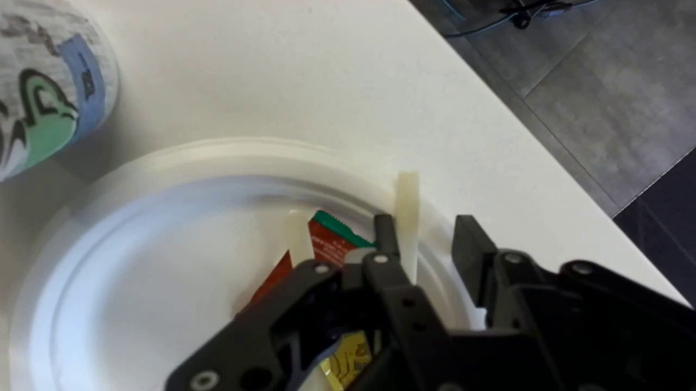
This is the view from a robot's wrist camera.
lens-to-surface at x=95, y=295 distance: 184 millimetres
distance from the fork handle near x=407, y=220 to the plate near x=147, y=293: 129 millimetres
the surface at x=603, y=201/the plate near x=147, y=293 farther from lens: The surface at x=603, y=201
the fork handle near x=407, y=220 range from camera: 163 millimetres
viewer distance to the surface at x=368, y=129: 175 millimetres
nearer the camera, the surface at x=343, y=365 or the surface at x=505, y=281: The surface at x=505, y=281
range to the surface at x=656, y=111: 1009 millimetres
